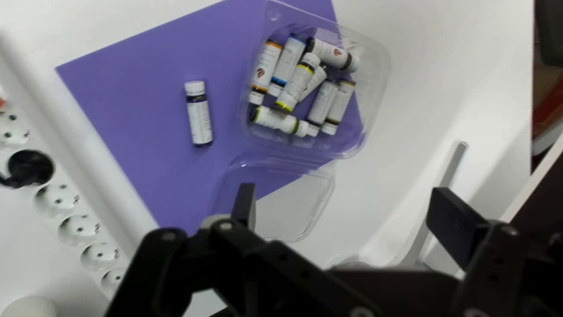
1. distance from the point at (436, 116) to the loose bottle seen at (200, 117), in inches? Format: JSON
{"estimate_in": 15.8}
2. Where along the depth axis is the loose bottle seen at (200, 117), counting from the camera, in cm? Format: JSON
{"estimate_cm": 38.2}
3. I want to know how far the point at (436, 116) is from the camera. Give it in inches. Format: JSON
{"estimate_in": 21.9}
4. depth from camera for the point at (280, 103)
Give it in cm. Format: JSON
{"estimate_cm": 39.1}
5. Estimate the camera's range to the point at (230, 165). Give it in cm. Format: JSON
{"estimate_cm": 44.1}
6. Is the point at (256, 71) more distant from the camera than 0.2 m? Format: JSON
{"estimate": true}
